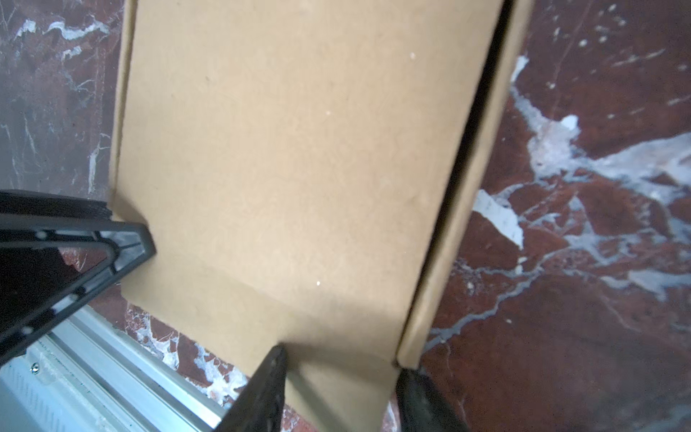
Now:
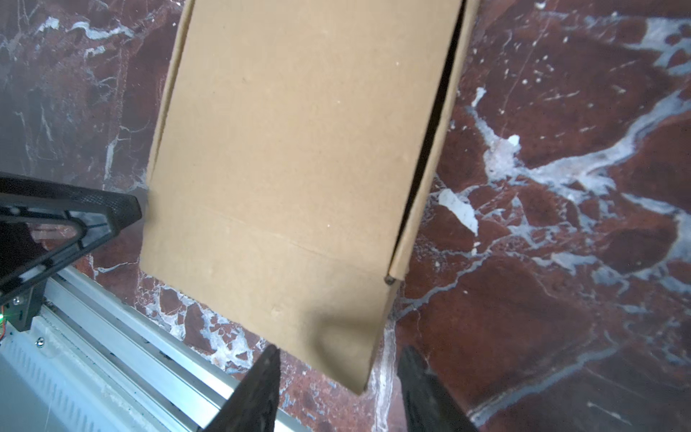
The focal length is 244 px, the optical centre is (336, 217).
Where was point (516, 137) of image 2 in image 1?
[573, 118]
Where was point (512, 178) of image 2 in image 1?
[569, 173]
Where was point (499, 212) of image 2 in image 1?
[552, 218]
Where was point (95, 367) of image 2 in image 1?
[89, 395]
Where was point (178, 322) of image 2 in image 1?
[171, 349]
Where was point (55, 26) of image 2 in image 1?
[32, 29]
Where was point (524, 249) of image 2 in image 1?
[589, 266]
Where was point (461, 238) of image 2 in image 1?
[500, 253]
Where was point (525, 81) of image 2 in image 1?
[583, 42]
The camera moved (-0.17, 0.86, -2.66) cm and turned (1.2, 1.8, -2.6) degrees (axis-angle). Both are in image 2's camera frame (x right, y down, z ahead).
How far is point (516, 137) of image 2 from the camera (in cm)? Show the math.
Match in image 1: (573, 118)
Lens distortion: small
Without the rotation = (573, 118) rotated by (-1.2, -1.8, 2.6) degrees = (561, 137)
Parallax in x = 561 - 516 = 45 px
Pixels from centre = 561 - 336 = 225 px
Depth = (focal length * move right - pixels from centre * move ahead) / parallax = (244 * (-0.17) - 225 * (-2.66)) / 45 = (-41.48 - (-598.5)) / 45 = 557.02 / 45 = 12.4 cm
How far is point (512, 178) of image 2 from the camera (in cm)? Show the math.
Match in image 1: (569, 173)
Lens distortion: small
Without the rotation = (569, 173) rotated by (-1.2, -1.8, 2.6) degrees = (556, 190)
Parallax in x = 556 - 512 = 44 px
Pixels from centre = 556 - 336 = 220 px
Depth = (focal length * move right - pixels from centre * move ahead) / parallax = (244 * (-0.17) - 220 * (-2.66)) / 44 = (-41.48 - (-585.2)) / 44 = 543.72 / 44 = 12.4 cm
